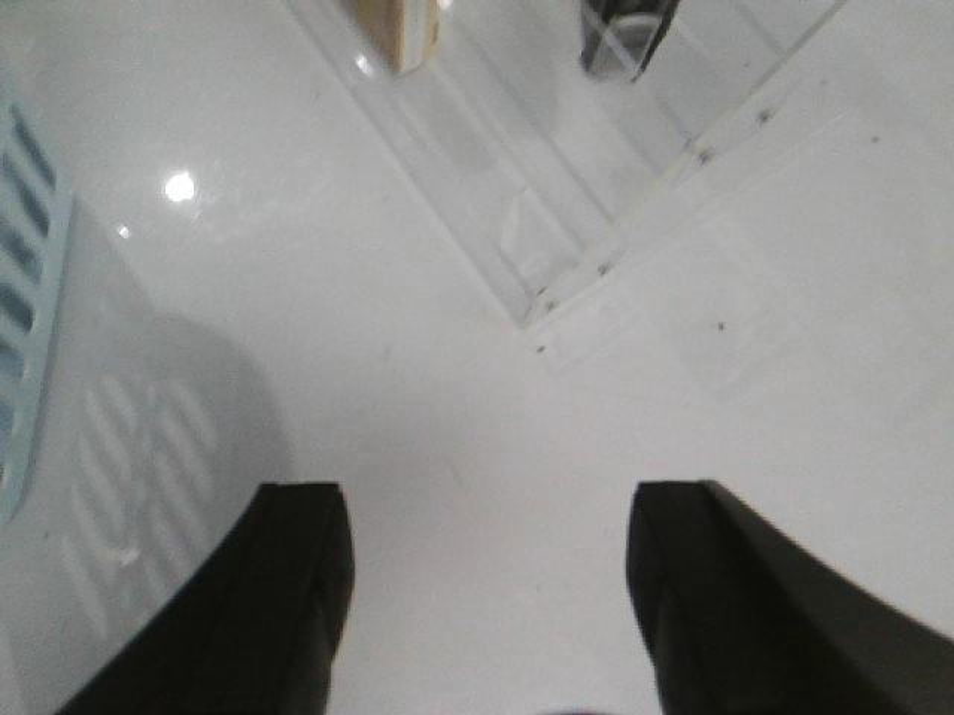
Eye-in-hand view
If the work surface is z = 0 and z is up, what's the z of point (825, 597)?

about 23.7 centimeters

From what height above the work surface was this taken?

about 31.8 centimeters

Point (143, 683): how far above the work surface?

about 23.4 centimeters

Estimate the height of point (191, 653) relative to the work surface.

about 23.1 centimeters

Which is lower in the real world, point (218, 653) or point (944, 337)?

point (944, 337)

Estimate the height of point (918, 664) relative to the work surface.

about 24.6 centimeters

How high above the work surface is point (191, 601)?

about 22.4 centimeters

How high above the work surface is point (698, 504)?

about 21.4 centimeters

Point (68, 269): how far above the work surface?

about 0.0 centimeters

